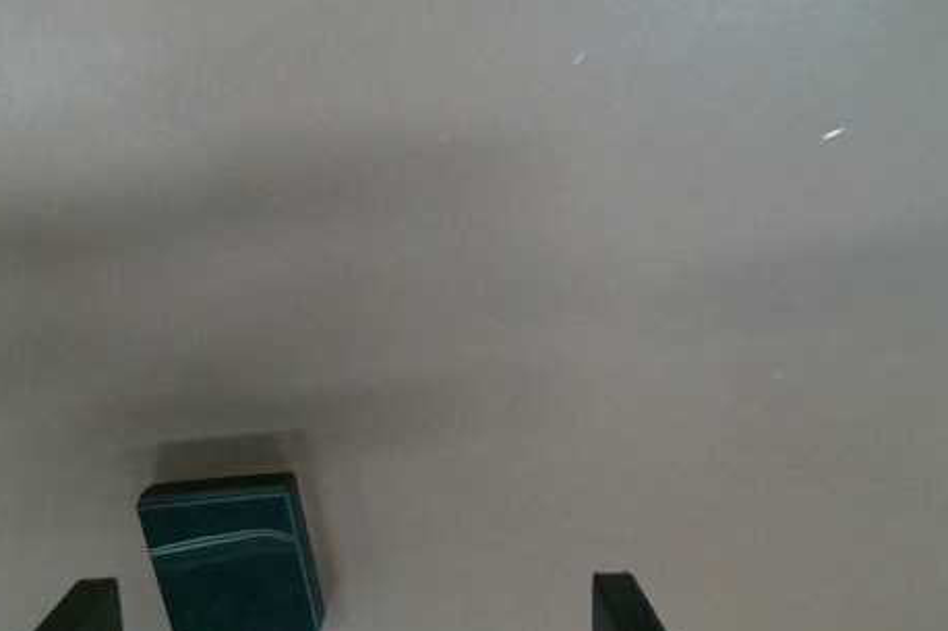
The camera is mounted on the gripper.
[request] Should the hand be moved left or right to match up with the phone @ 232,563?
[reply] Left for the phone @ 232,563.
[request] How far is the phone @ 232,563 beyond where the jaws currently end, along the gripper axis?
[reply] 19.0 centimeters from the fingertips.
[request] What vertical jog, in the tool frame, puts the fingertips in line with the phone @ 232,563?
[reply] You'd move 8.2 centimeters down.
